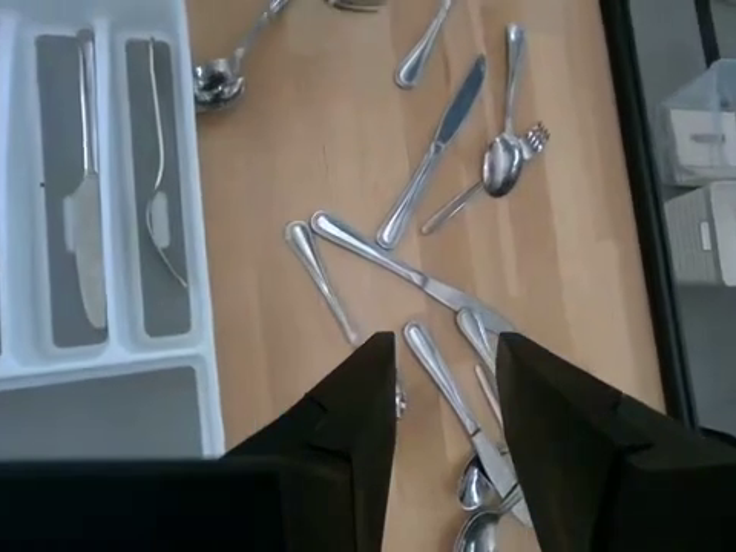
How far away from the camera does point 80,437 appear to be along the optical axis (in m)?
0.361

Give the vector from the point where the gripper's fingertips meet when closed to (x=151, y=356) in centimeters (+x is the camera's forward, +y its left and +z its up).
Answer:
(23.1, 16.0, -3.4)

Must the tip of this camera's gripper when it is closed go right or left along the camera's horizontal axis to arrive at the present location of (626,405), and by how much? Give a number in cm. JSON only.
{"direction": "right", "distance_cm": 2.1}

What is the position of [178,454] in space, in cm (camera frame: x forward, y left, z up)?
(37.4, 13.8, -13.1)

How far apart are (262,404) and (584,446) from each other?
35.7cm

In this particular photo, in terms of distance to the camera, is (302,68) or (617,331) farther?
(617,331)

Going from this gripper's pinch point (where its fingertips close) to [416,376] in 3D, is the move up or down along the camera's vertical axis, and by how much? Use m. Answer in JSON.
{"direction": "down", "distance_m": 0.067}

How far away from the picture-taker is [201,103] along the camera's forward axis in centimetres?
40.3

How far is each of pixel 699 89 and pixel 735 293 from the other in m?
0.695

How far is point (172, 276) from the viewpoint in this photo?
0.385 meters

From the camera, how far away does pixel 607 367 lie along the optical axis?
1.568ft

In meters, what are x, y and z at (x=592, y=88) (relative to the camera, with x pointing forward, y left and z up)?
(0.510, -0.235, 0.196)

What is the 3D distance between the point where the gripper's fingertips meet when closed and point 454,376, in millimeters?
342

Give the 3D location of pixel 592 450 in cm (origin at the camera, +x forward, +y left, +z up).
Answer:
(6.4, -3.0, -2.3)

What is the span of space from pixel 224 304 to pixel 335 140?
16.6 cm

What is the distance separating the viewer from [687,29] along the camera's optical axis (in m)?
1.747

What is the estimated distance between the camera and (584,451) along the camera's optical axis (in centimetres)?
6.6

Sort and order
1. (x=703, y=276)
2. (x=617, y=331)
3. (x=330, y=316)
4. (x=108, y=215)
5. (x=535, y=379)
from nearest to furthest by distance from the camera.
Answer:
1. (x=535, y=379)
2. (x=108, y=215)
3. (x=330, y=316)
4. (x=617, y=331)
5. (x=703, y=276)

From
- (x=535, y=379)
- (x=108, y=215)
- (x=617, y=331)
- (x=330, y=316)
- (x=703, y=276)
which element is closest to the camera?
(x=535, y=379)

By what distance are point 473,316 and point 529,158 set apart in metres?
0.167

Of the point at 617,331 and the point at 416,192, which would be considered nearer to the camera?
the point at 416,192

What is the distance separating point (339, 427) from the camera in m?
0.066

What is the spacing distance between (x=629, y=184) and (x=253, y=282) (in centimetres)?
39.1

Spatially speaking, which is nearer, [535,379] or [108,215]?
[535,379]

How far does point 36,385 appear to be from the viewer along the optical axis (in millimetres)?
357

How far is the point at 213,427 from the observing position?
34.6 centimetres

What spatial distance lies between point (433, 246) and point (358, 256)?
0.069 m
